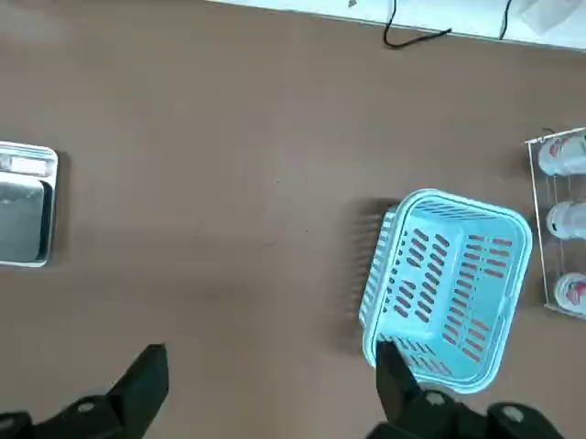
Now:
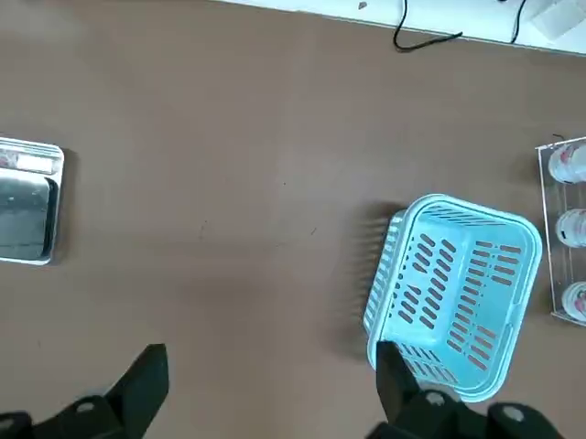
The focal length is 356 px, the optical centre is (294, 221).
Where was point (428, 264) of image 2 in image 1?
[421, 259]
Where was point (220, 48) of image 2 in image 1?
[211, 48]
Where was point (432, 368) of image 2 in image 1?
[427, 361]
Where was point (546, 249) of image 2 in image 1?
[537, 241]
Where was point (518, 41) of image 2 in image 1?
[507, 37]
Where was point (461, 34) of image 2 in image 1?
[451, 30]
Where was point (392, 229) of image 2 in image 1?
[385, 224]
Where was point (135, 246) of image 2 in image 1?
[130, 247]
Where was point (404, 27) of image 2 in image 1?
[394, 25]
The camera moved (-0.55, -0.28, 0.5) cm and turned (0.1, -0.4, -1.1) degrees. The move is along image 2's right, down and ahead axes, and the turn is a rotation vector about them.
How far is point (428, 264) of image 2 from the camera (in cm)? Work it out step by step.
In image 1: (421, 259)
Lens distortion: small
With the camera's turn undone = (421, 259) rotated by (-0.1, 0.4, 1.1) degrees = (423, 262)
Shift in x = 423 − 428 = -5 px, too small to triangulate
Estimated depth ≈ 64.2 cm
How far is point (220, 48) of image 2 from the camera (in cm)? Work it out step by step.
In image 1: (211, 48)
Lens distortion: small
With the camera's turn undone = (211, 48) rotated by (-0.1, 0.4, 1.1) degrees = (217, 48)
Shift in x = 217 − 220 = -3 px, too small to triangulate
Estimated depth ≈ 62.0 cm
